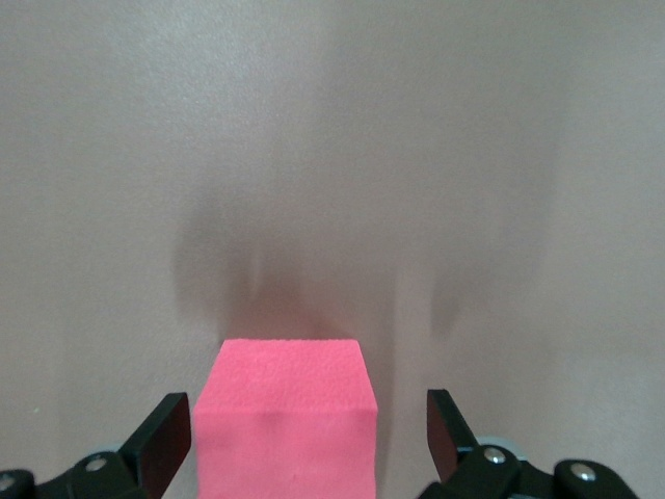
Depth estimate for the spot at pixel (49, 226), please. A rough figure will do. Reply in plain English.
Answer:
In camera coordinates, the spot at pixel (49, 226) has a depth of 7 inches.
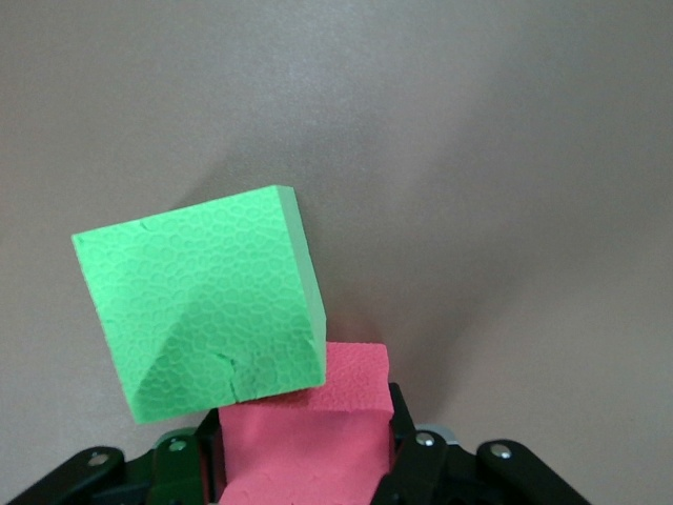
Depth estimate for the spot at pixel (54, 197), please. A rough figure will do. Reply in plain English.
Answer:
In camera coordinates, the spot at pixel (54, 197) has a depth of 7 inches.
